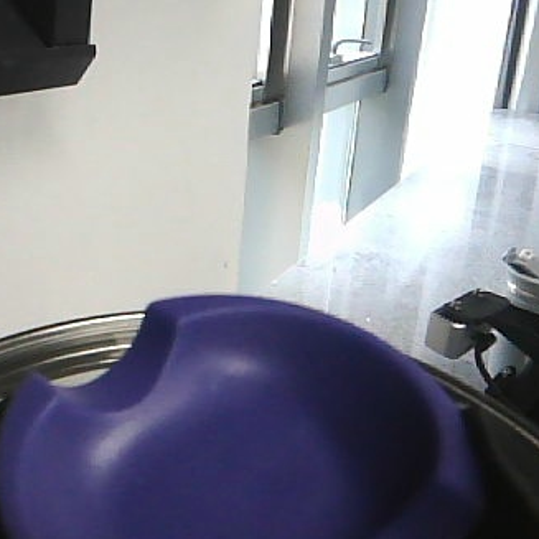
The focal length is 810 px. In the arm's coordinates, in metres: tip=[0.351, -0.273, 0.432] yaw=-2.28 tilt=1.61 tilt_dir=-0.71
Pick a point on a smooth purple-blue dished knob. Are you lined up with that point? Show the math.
Smooth purple-blue dished knob: pixel (261, 488)
Spot straight below the gripper: (242, 456)
Offset right in the image ≈ 0.002 m
Offset up in the image ≈ -0.018 m
Image right, in the arm's axes = (cos(yaw), sin(yaw)) = (cos(-2.28), sin(-2.28)) = (-0.651, -0.759)
Image up, in the arm's axes = (-sin(yaw), cos(yaw)) = (0.759, -0.651)
Move = offset right × image right + offset up × image up = 0.002 × (-0.651, -0.759) + (-0.018) × (0.759, -0.651) = (-0.015, 0.010) m
Goal = tip + move = (0.351, -0.273) + (-0.015, 0.010) = (0.336, -0.263) m
Length of the move = √((-0.015)² + 0.010²) = 0.018 m
Lined up (within 0.02 m)? 0.018 < 0.02, so yes
